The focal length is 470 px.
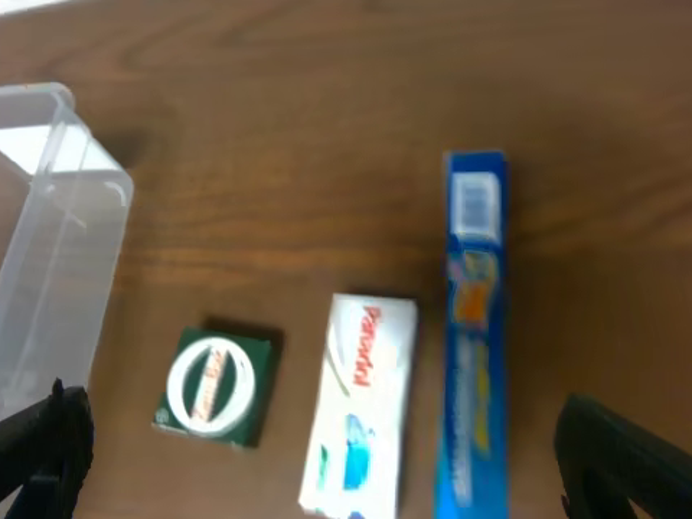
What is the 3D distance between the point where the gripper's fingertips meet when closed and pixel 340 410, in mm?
173

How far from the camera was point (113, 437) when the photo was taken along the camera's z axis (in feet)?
0.989

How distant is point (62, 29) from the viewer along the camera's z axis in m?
0.477

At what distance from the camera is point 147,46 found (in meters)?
0.445

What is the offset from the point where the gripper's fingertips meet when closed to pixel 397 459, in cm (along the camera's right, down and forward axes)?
(3.1, 7.0, 15.2)

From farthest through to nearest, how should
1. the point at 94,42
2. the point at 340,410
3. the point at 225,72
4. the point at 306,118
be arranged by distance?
the point at 94,42
the point at 225,72
the point at 306,118
the point at 340,410

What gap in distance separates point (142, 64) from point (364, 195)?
0.269 metres

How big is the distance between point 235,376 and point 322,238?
114 millimetres

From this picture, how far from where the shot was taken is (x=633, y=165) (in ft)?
1.052

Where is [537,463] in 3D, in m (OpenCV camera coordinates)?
(0.104, 0.112, 0.261)

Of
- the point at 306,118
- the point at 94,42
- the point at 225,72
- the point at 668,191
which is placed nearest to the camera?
the point at 668,191

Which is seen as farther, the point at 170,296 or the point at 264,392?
the point at 170,296

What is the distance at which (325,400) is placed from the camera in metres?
0.265

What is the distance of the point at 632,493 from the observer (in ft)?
0.249

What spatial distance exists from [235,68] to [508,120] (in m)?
0.238

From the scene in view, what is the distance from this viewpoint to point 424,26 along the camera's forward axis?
15.68 inches

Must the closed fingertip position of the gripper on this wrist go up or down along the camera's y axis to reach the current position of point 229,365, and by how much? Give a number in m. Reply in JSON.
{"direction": "down", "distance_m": 0.030}

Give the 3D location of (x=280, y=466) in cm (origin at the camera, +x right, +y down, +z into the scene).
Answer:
(-4.0, 12.4, 27.9)

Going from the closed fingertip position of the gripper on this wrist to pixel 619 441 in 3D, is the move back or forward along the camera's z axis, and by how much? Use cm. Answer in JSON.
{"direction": "back", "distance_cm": 1.7}

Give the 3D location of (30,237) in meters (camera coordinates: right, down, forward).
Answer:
(-0.182, -0.013, 0.259)

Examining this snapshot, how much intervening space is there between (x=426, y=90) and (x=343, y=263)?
0.158 metres

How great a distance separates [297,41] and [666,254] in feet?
1.084

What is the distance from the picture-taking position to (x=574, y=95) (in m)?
0.349

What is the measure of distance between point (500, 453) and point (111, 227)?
30.7 centimetres

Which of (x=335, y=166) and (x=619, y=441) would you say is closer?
(x=619, y=441)

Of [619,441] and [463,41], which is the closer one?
[619,441]

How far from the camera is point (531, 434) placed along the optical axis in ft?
0.876
